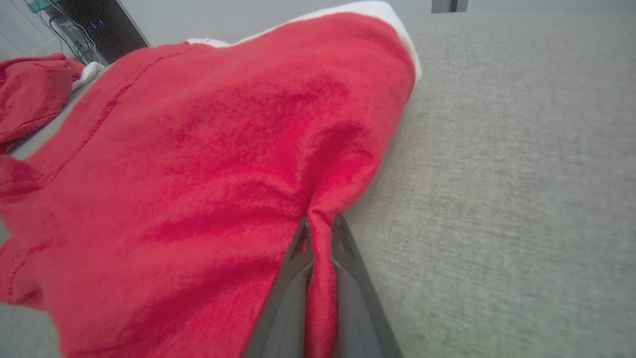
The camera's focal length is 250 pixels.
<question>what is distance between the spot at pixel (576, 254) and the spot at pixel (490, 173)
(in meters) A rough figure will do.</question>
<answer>around 0.04 m</answer>
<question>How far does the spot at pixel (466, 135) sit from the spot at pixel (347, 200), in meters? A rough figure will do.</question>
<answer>around 0.07 m</answer>
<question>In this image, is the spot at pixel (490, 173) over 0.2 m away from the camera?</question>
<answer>no</answer>
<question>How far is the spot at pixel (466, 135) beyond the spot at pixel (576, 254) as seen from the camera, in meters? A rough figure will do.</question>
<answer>around 0.04 m</answer>
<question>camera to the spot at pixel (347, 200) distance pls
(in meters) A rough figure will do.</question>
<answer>around 0.09 m</answer>
